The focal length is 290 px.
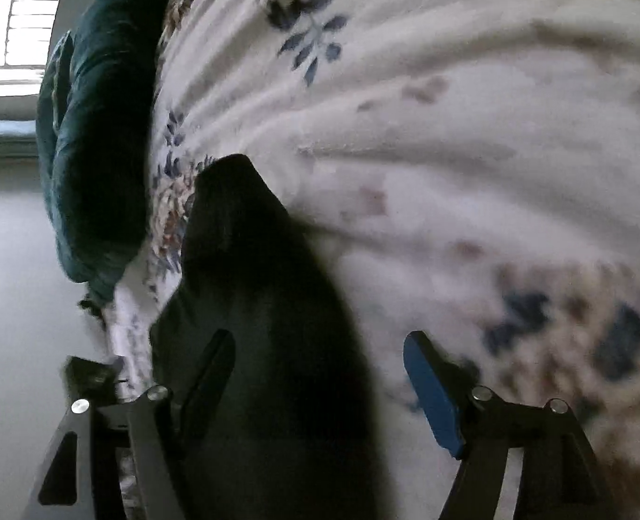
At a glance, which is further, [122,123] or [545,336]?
[122,123]

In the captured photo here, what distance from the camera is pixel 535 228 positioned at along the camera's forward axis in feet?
0.272

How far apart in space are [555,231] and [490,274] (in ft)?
0.103

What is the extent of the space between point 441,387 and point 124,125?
0.575m

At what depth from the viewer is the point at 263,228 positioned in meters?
0.165

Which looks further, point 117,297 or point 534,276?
point 117,297

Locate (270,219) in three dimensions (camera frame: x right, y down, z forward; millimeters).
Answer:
(-29, -24, 167)

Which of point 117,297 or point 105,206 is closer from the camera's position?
point 105,206

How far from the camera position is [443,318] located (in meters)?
0.117

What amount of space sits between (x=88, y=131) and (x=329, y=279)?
1.599 ft

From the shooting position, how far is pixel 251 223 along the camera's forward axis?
16.4 cm

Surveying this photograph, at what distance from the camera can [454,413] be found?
0.229 ft

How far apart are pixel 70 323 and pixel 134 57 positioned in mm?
1915

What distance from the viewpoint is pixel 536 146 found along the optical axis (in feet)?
0.247

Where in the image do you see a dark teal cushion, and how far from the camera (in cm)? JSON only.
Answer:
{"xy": [91, 152], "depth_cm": 34.6}

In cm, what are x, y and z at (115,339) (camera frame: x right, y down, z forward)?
(-69.4, 26.8, 77.8)

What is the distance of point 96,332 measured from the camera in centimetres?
158.1

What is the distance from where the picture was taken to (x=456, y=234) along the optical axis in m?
0.107
